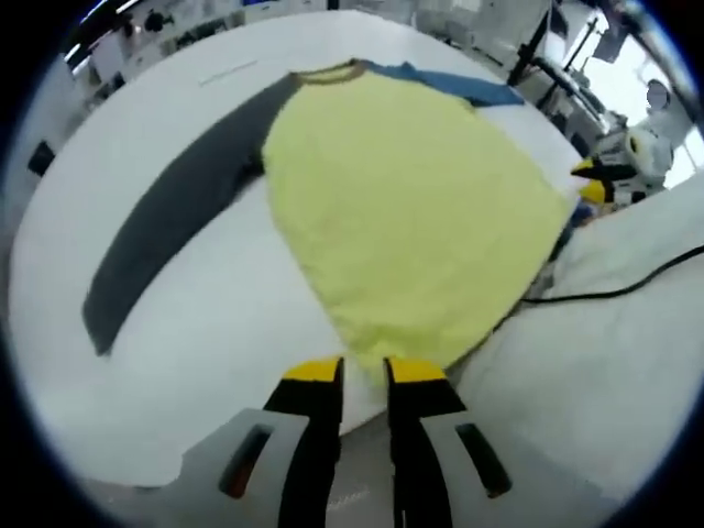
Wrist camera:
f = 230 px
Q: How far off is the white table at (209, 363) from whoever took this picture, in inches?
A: The depth is 5.5 inches.
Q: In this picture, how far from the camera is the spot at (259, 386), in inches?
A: Maybe 5.6 inches.
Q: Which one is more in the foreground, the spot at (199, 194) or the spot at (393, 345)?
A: The spot at (393, 345), by the look of it.
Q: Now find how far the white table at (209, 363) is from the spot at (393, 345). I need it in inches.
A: Estimated: 5.7 inches.
